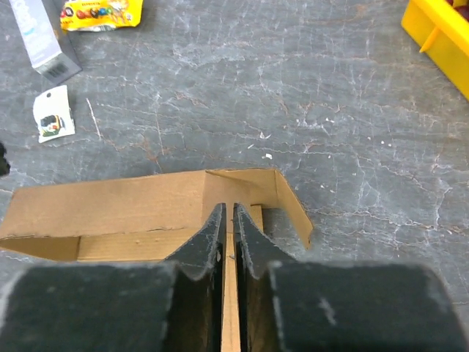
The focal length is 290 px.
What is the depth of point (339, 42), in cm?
33.3
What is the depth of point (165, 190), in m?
0.220
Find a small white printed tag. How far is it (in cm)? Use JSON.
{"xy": [53, 114], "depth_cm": 36.7}
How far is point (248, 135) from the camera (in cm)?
32.2
